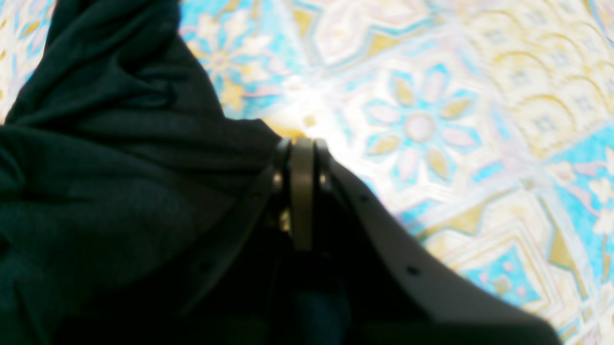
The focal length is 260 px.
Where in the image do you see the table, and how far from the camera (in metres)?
(431, 120), 0.150 metres

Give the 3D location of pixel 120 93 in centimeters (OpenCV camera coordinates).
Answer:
(-9.7, -4.1, 13.5)

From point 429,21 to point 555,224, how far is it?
5.30 inches

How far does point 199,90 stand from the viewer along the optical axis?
143 millimetres

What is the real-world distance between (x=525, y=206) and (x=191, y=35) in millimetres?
219

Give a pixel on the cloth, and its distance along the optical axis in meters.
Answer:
(96,167), 0.128 meters

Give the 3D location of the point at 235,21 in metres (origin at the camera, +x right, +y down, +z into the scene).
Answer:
(-0.045, -0.095, 0.165)

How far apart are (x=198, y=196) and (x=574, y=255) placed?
0.197 metres

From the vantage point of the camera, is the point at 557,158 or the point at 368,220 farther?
the point at 557,158

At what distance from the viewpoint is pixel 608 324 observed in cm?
13.1

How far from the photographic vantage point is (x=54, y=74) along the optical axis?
13.6 centimetres

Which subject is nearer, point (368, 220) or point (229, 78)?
point (368, 220)

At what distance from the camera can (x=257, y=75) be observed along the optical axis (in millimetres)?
159

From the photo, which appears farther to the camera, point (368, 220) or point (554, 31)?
point (554, 31)

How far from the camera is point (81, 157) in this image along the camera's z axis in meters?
0.127

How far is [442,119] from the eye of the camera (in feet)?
0.491

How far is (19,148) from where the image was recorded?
4.93 inches

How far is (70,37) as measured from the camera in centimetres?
13.5
